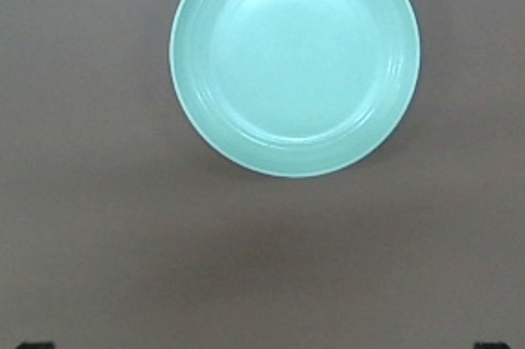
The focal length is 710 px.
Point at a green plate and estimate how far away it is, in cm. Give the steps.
Location: (297, 53)
Edge pixels: (169, 52), (420, 52)
Size in the image = 420 - 169 = 251 px
Real size ≈ 19.8 cm
Distance = focal length × real size / size in the image = 710 × 19.8 / 251 = 56.0 cm
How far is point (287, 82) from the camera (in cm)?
57.9
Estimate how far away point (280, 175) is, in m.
0.570
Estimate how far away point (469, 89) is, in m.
0.594
